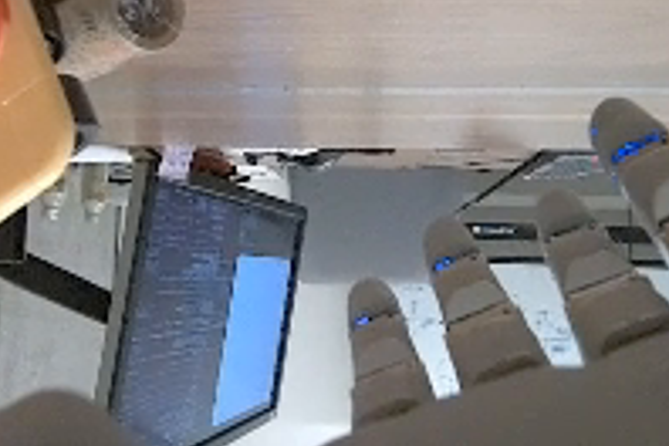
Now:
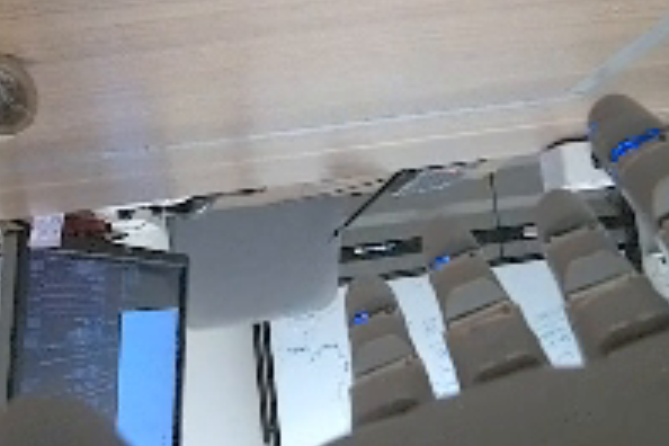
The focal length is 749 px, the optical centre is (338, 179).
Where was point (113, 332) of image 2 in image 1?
[227, 273]
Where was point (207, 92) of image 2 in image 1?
[358, 33]
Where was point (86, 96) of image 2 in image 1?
[231, 20]
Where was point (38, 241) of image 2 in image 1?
[167, 172]
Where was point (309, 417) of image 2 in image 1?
hidden
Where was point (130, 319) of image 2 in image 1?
[245, 262]
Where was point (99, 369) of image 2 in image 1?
[211, 307]
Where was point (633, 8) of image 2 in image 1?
out of view
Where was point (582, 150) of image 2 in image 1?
out of view
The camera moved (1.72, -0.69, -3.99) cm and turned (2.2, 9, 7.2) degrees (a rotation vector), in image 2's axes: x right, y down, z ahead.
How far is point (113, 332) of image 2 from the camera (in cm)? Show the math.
In image 1: (227, 273)
Lens distortion: small, but non-square pixels can throw off triangulation
Depth ≈ 110.3 cm
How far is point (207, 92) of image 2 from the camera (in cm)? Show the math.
In image 1: (358, 33)
Lens distortion: small, but non-square pixels can throw off triangulation
Depth ≈ 45.9 cm
